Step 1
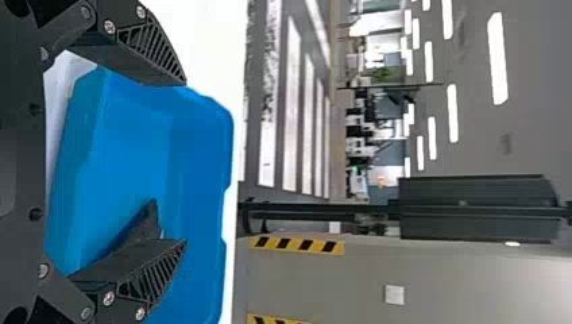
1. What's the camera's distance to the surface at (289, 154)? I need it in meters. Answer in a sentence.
The camera is separated from the surface at (289, 154) by 3.69 m.
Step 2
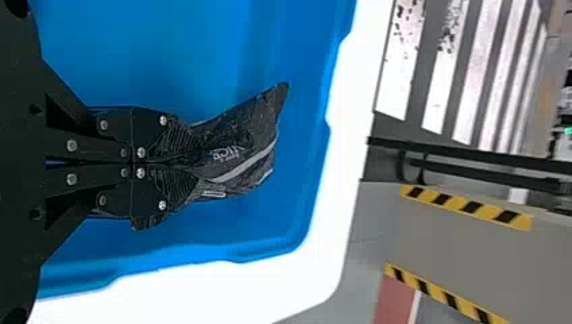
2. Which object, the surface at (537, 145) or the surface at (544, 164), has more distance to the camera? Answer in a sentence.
Of the surface at (537, 145) and the surface at (544, 164), the one farther from the camera is the surface at (537, 145).
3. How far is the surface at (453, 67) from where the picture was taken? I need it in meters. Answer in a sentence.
The camera sees the surface at (453, 67) at a depth of 2.56 m.
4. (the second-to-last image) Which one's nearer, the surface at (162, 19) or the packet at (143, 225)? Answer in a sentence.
Between the surface at (162, 19) and the packet at (143, 225), the one closer to the camera is the packet at (143, 225).
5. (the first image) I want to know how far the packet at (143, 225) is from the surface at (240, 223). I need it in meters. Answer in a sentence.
The estimated distance from the surface at (240, 223) to the packet at (143, 225) is 2.08 m.
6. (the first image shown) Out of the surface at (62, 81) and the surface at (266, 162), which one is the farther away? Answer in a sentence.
Of the surface at (62, 81) and the surface at (266, 162), the one with the larger depth is the surface at (266, 162).
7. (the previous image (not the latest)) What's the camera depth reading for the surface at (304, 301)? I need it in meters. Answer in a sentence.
The distance between the lens and the surface at (304, 301) is 2.31 m.
